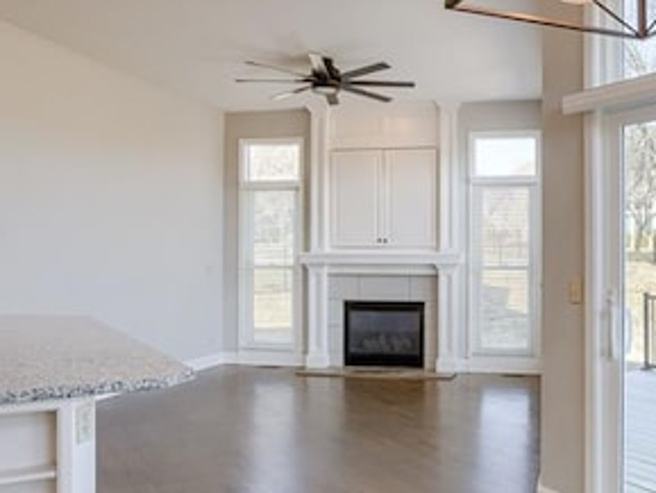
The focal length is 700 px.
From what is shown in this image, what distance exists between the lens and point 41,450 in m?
2.45

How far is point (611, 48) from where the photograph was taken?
3143 millimetres

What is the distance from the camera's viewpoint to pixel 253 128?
871 cm

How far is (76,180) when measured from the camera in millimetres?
6708

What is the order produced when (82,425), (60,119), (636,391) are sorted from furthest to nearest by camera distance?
(60,119) → (636,391) → (82,425)

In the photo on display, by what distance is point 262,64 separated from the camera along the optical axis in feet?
21.8

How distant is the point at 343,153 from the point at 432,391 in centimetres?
307

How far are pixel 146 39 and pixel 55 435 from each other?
14.4ft

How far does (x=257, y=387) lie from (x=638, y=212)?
193 inches

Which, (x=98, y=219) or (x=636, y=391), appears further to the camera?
(x=98, y=219)

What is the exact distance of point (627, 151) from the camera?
10.2 feet

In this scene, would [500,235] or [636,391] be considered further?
[500,235]

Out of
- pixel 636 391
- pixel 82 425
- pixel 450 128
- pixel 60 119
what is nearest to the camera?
pixel 82 425

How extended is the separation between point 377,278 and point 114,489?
441 cm

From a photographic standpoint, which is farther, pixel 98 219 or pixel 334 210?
pixel 334 210

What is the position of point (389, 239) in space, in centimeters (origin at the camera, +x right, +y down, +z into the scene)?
(75, -8, 814)

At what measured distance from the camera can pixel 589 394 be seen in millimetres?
3196

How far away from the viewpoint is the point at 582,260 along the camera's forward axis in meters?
3.25

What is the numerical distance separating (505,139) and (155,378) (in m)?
6.18

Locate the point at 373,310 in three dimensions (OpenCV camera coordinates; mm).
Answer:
(569, 744, 8220)

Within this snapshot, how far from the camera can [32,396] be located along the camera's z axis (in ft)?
7.21

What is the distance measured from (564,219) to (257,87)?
4.82 metres

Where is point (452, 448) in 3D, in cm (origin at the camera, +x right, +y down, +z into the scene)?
(87, 140, 474)
